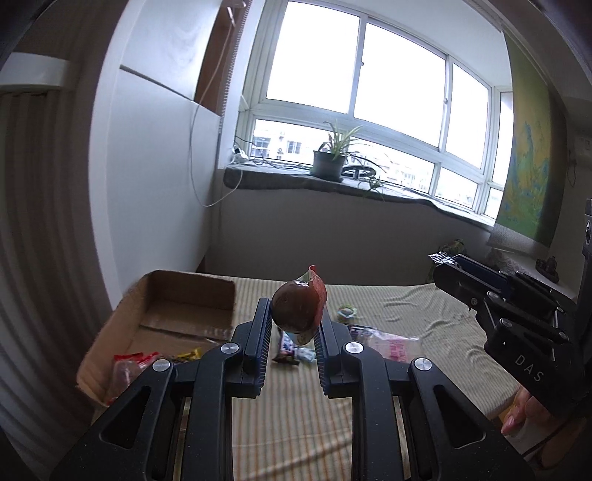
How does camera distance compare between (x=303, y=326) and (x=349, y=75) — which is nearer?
(x=303, y=326)

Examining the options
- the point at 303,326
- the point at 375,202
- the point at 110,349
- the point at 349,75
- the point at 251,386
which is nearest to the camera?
the point at 251,386

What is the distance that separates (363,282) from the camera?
3.285 ft

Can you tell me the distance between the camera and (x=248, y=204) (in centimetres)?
82.9

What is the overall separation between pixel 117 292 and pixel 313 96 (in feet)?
5.25

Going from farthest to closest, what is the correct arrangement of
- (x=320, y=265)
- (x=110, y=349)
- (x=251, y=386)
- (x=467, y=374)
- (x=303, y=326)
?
1. (x=320, y=265)
2. (x=467, y=374)
3. (x=110, y=349)
4. (x=303, y=326)
5. (x=251, y=386)

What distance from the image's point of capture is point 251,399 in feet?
0.76

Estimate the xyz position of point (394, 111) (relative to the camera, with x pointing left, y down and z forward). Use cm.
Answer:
(-79.4, -104.4, 140.2)

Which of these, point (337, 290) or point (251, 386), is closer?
point (251, 386)

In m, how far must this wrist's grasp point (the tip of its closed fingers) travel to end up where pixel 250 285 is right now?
0.35

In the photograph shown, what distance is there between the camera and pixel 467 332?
385 mm

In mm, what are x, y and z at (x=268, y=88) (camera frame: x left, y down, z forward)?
(162, -1077, 1275)

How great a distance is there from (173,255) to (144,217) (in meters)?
0.18

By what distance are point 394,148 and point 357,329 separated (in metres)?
1.60

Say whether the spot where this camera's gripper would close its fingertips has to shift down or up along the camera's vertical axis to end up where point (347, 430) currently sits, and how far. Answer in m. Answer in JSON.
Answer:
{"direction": "down", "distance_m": 0.184}

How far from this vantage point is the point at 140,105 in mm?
223

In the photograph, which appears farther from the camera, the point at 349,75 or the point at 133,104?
the point at 349,75

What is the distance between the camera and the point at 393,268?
99.8cm

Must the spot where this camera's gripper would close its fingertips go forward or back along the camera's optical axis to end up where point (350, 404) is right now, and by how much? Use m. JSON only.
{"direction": "forward", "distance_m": 0.107}

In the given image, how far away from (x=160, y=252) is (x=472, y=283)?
488mm

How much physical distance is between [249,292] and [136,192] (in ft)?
0.92

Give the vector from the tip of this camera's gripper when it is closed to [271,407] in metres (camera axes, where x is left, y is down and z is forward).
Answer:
(0.025, 0.159, 0.093)

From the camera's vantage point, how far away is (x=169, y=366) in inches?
2.48

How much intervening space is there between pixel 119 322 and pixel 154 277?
0.12 metres

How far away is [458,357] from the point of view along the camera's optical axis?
313 millimetres

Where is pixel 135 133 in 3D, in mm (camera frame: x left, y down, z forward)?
(223, -161, 239)

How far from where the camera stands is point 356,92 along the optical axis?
1.32 meters
